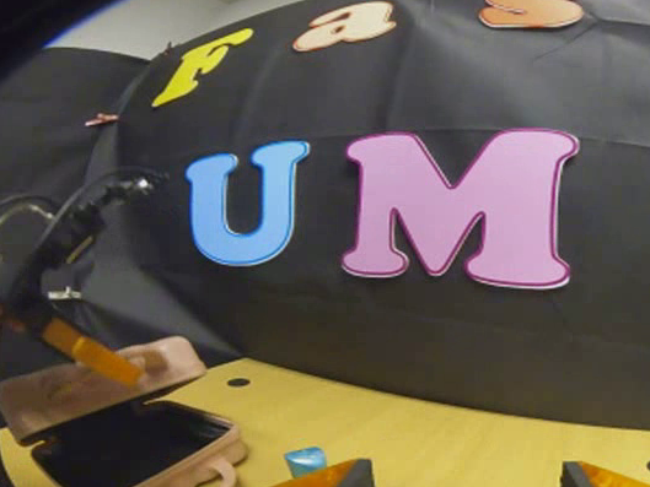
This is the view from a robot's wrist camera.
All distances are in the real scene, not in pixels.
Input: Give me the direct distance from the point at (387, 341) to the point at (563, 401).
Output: Roughly 13 inches in a straight line.
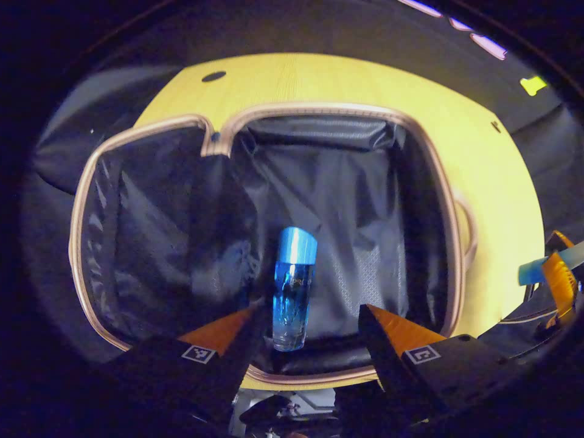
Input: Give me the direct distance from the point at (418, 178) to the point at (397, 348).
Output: Roughly 7 inches in a straight line.
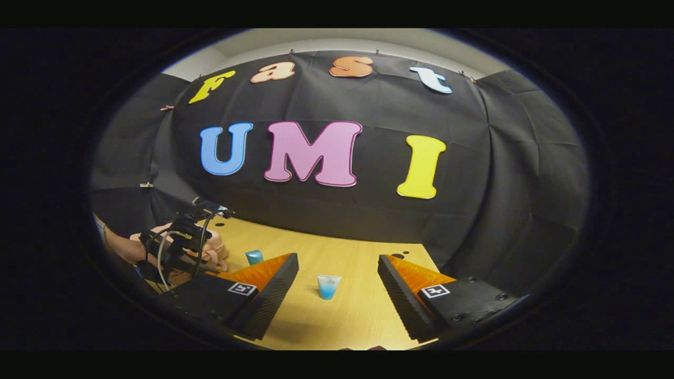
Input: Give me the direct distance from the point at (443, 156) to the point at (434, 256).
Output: Roughly 23 inches in a straight line.
